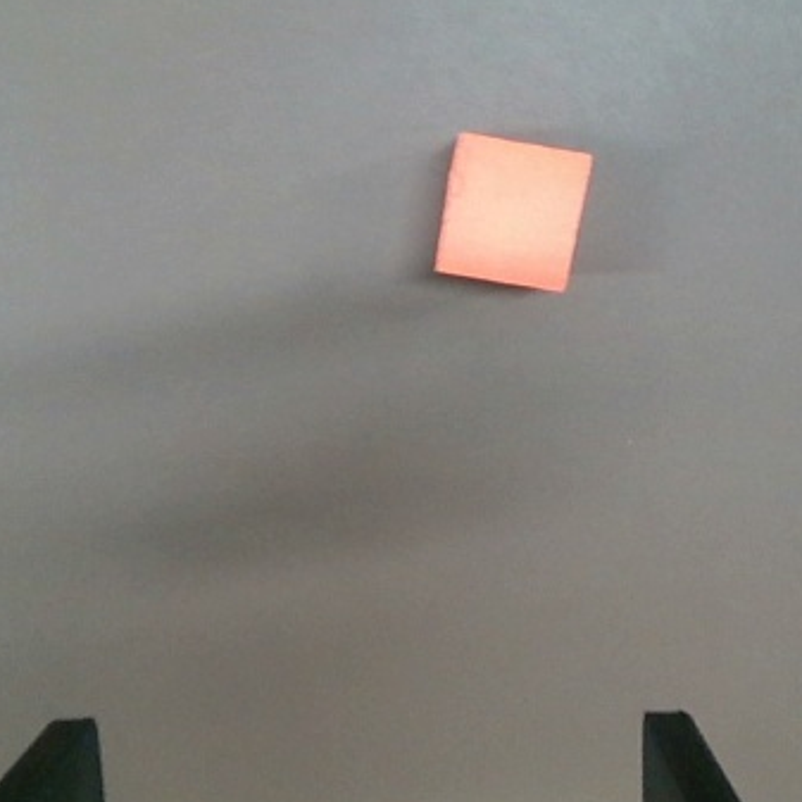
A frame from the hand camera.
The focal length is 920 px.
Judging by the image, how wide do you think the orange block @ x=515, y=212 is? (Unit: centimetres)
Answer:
6.5 centimetres
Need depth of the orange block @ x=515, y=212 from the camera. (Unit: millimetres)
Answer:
421 millimetres
